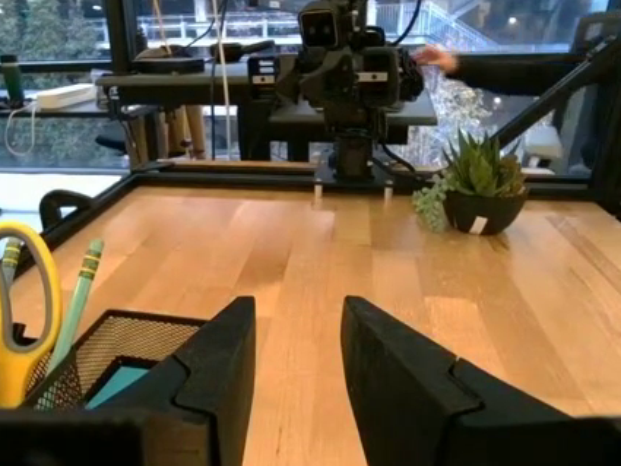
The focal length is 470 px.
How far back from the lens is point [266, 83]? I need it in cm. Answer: Approximately 60.9 centimetres
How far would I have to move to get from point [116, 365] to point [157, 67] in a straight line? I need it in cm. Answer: Approximately 93.6 centimetres
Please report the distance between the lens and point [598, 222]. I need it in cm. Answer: Approximately 66.8 centimetres
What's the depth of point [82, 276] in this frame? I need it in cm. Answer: Approximately 23.0 centimetres
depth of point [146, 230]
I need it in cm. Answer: Approximately 61.2 centimetres
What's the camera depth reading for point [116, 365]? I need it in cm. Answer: Approximately 35.2 centimetres
